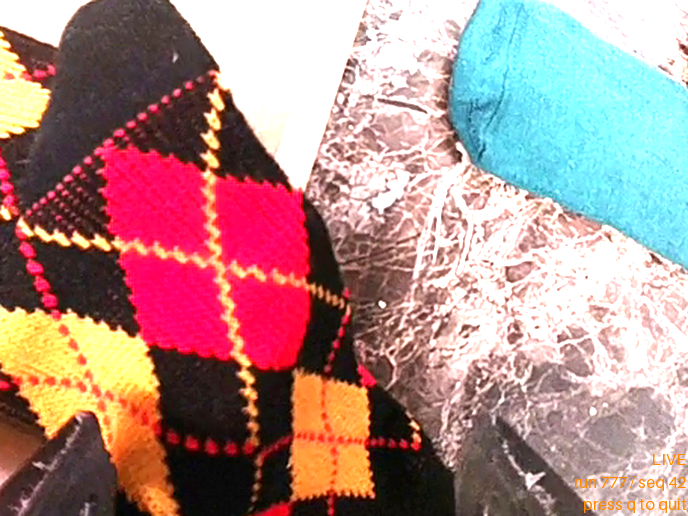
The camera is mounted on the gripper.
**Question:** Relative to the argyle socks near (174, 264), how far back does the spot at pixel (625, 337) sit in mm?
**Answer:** Estimated 85 mm.

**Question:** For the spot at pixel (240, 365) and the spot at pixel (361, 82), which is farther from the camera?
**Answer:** The spot at pixel (361, 82), by depth.

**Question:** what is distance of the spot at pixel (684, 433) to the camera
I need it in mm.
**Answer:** Approximately 165 mm.

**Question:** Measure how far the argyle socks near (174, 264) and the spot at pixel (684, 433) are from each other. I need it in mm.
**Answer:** It's about 193 mm.

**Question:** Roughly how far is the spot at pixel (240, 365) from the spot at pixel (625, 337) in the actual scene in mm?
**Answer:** Somewhere around 145 mm.

